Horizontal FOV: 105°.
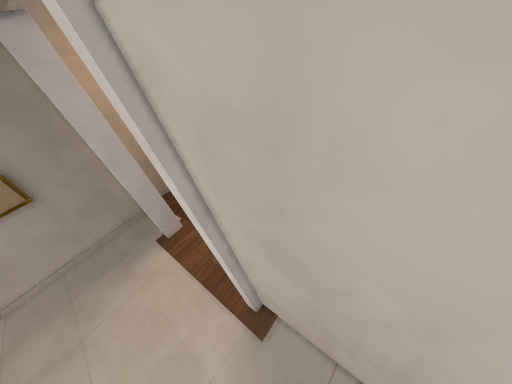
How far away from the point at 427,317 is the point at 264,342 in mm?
1290

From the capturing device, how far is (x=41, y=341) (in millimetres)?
1868

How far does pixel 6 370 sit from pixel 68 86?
251.2cm

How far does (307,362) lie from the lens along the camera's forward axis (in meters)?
1.262

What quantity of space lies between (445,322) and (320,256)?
0.902ft

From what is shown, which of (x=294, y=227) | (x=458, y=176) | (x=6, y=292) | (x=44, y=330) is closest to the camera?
(x=458, y=176)

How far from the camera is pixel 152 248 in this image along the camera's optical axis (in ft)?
8.047

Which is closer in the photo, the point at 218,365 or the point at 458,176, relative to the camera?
the point at 458,176

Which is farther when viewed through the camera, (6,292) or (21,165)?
(6,292)

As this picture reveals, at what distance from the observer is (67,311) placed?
2055 millimetres

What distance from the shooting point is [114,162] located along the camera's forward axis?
187.7 centimetres

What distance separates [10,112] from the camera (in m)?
1.927

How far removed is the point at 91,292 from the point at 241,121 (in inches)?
109.59

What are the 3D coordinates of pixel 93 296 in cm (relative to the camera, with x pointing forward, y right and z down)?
(211.7, -174.2, 112.0)

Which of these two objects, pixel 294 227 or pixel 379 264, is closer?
pixel 379 264

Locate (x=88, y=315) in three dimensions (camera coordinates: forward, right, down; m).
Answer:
(1.952, -1.656, 1.221)

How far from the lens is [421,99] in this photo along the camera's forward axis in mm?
220

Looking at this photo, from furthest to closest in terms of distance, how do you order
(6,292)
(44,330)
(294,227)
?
(6,292) > (44,330) > (294,227)

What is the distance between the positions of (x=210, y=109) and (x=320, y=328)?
1.125 m

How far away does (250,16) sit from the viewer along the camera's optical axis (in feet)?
0.922

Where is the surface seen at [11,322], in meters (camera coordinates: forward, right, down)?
(2.136, -2.645, 1.412)

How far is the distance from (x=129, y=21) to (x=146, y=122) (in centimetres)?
26.9

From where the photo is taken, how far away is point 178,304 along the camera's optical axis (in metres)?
1.794
